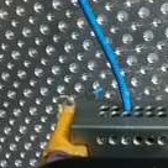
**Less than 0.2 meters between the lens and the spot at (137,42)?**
Nope

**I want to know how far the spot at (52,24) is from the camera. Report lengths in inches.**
The depth of the spot at (52,24) is 14.3 inches.

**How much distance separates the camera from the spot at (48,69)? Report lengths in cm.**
The spot at (48,69) has a depth from the camera of 38.0 centimeters.

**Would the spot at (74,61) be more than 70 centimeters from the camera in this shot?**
Nope

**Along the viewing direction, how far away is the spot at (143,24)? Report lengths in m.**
The range from the camera to the spot at (143,24) is 0.323 meters.

